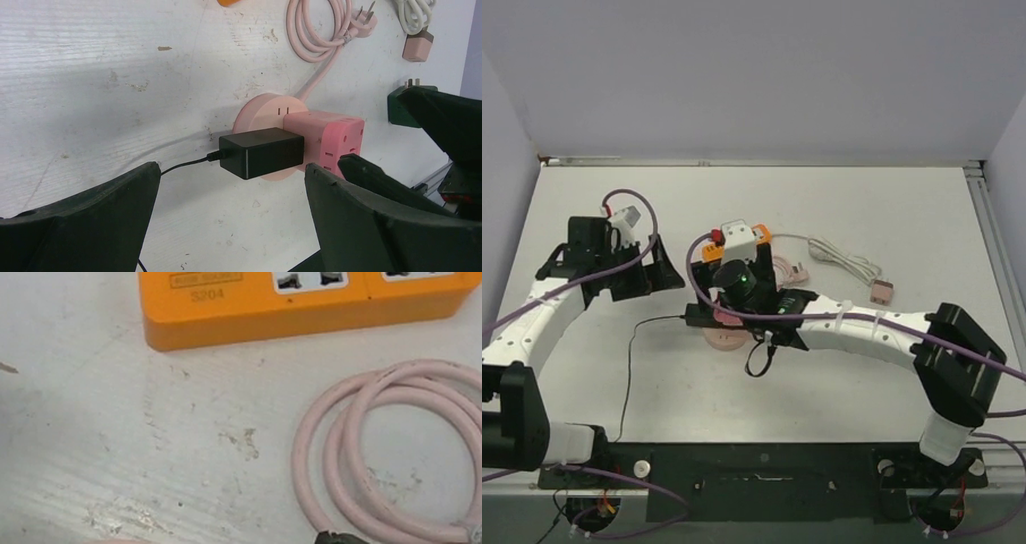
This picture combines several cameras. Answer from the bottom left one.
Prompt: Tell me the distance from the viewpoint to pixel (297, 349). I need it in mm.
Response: 315

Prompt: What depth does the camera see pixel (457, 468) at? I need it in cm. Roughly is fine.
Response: 30

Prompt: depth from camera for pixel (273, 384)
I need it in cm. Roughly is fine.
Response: 31

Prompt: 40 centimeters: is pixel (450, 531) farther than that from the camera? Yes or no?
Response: No

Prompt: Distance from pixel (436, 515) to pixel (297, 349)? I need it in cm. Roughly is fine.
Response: 10

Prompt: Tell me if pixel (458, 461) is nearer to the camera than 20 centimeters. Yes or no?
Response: No

